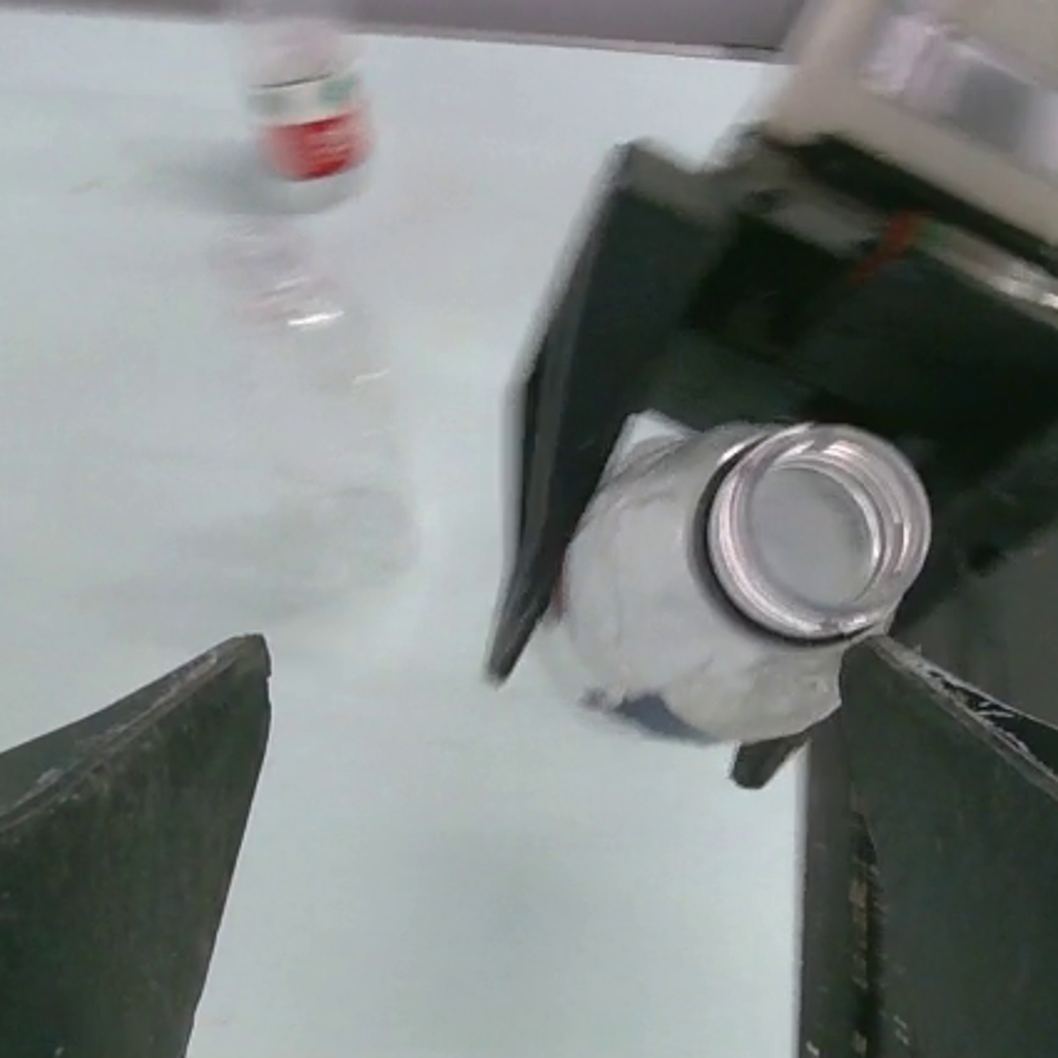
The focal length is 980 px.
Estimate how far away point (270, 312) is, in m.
0.334
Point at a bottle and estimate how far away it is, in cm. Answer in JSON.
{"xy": [297, 41], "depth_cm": 52.6}
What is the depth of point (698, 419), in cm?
24.3
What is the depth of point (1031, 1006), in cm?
8.8
